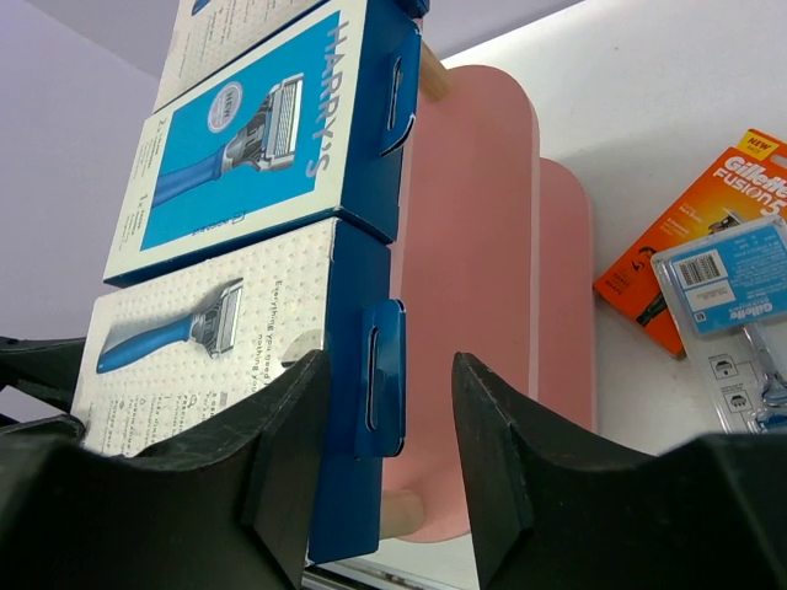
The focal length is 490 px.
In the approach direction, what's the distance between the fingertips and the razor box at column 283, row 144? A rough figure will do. 9 cm
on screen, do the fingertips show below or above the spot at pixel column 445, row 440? above
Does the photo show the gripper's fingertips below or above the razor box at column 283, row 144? below
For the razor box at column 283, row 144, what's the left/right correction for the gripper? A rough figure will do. 4 cm to the left
